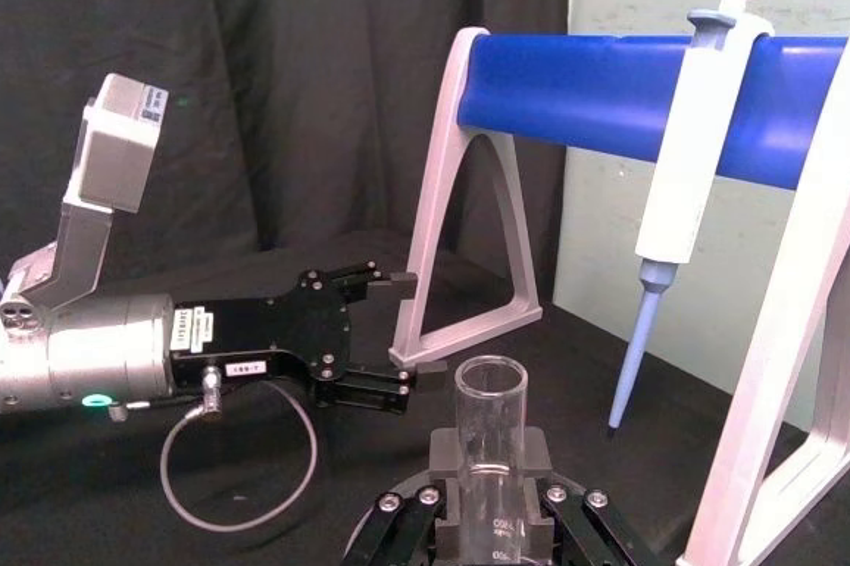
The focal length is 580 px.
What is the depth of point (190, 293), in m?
0.651
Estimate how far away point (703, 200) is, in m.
0.282
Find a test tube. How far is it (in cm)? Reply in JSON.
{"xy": [490, 380], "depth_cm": 14.5}
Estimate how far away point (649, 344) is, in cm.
88.7
